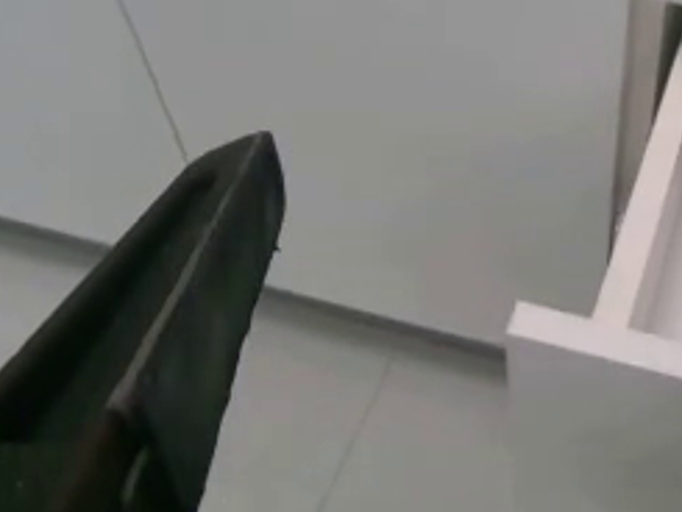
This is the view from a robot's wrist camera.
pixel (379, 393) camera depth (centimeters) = 93.6
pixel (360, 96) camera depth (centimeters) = 65.9
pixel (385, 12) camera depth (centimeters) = 58.6
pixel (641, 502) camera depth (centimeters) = 43.5
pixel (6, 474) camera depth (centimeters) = 8.4
